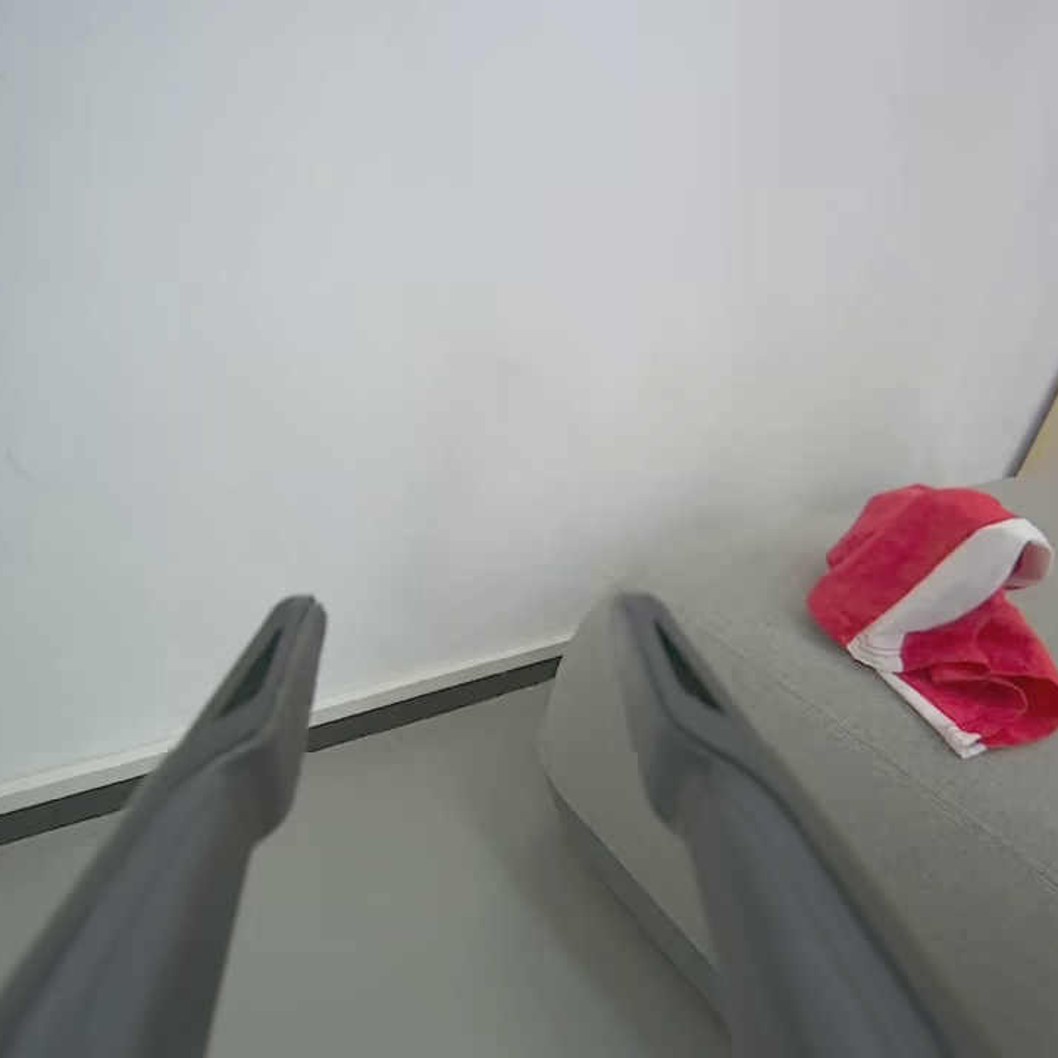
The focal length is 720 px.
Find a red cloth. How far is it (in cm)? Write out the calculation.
Location: (929, 560)
Endpoints: (896, 689), (1039, 532)
Size in pixels = √((1039 - 896)² + (689 - 532)²) = 212 px
Real size ≈ 13.2 cm
Depth = focal length × real size / size in pixels = 720 × 13.2 / 212 = 44.8 cm
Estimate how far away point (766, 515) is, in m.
1.074
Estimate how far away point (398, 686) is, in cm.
84.1
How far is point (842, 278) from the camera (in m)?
0.910
